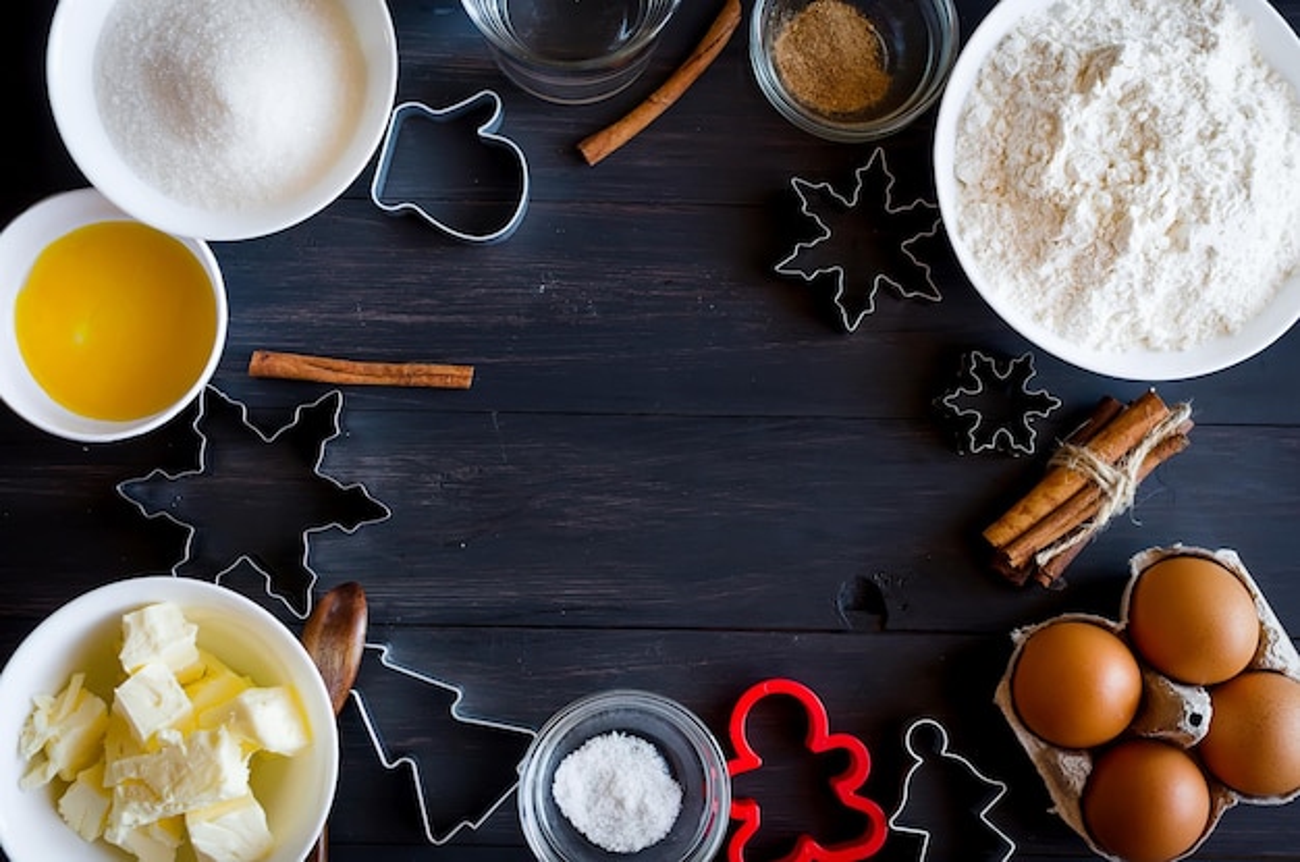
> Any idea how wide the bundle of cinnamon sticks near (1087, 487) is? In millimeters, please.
around 30 mm
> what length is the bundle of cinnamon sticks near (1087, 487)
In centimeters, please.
around 8.7 cm
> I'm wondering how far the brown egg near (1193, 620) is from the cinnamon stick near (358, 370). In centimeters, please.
around 29.5 cm
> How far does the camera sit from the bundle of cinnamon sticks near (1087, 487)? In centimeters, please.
around 66.4 cm
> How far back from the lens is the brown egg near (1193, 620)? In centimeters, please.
around 63.1 cm
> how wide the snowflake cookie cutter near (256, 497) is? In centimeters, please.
around 9.2 cm
